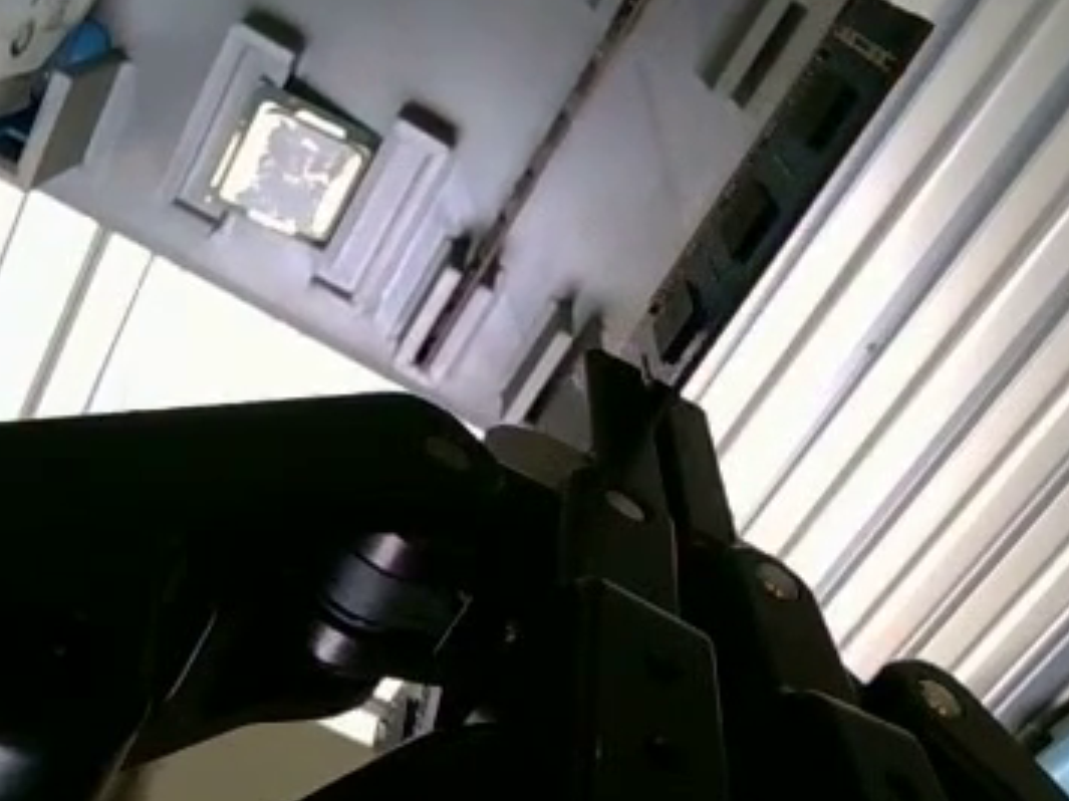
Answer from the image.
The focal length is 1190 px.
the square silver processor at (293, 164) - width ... 3.4 cm
